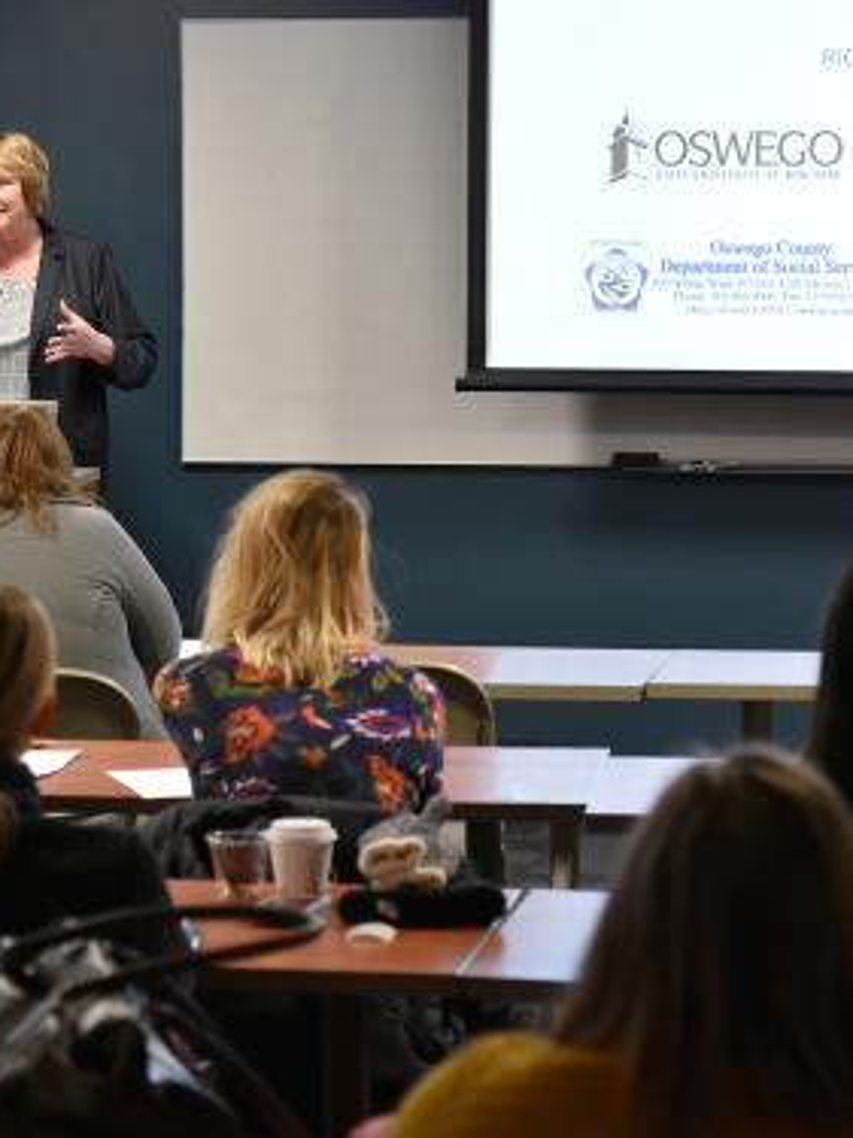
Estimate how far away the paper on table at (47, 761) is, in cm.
713.8
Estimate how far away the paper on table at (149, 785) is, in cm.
688.7
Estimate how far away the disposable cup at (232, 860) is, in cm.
538.4
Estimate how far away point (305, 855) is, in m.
5.29
